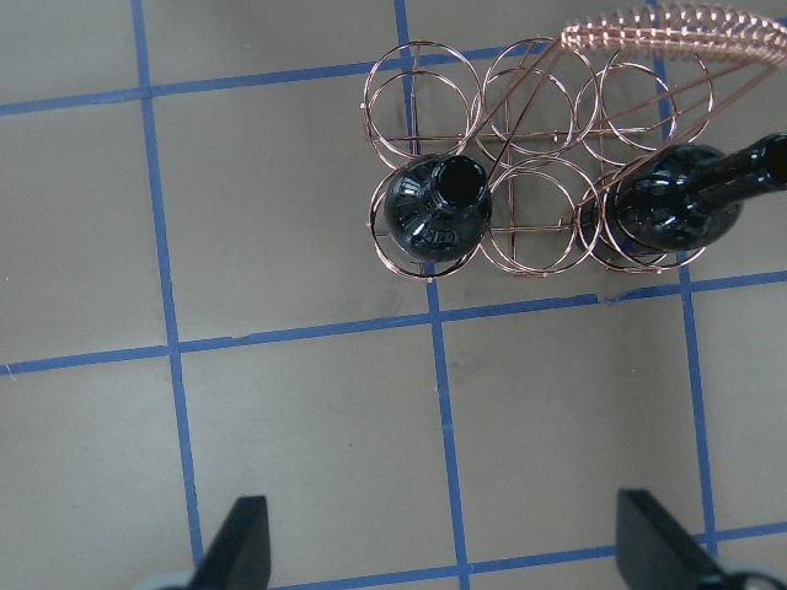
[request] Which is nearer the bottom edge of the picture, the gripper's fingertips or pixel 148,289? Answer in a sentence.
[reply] The gripper's fingertips are closer to the bottom edge than pixel 148,289.
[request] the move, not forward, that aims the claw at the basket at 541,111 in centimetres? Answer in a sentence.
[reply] Translate 12.1 centimeters to the right and 19.4 centimeters up.
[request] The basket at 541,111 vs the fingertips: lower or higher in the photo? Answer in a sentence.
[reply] In the photo, the basket at 541,111 appears higher than the fingertips.
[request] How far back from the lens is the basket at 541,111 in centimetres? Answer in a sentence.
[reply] The depth is 52.5 centimeters.
